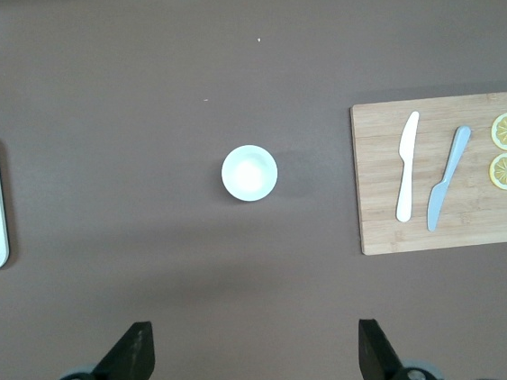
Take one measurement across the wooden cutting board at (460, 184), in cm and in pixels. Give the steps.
True span ~ 23.7 cm
Opposite edges: (453, 96), (465, 245)
Span in the image = sqrt((465 - 453)**2 + (245 - 96)**2) = 149 px
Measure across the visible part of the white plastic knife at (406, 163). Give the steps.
True span ~ 16.9 cm
Opposite edges: (402, 221), (410, 113)
Span in the image = sqrt((410 - 402)**2 + (221 - 113)**2) = 108 px
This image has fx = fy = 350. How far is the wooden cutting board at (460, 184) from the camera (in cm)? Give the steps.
Depth = focal length * true span / span in the image = 350 * 23.7 / 149 = 55.7 cm
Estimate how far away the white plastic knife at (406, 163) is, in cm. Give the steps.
Depth = focal length * true span / span in the image = 350 * 16.9 / 108 = 54.8 cm
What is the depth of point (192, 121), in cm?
55.4
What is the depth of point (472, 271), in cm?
56.7
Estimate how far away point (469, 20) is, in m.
0.552
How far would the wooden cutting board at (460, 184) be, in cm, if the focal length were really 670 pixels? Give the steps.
Depth = focal length * true span / span in the image = 670 * 23.7 / 149 = 106.6 cm
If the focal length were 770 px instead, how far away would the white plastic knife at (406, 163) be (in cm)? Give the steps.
Depth = focal length * true span / span in the image = 770 * 16.9 / 108 = 120.5 cm
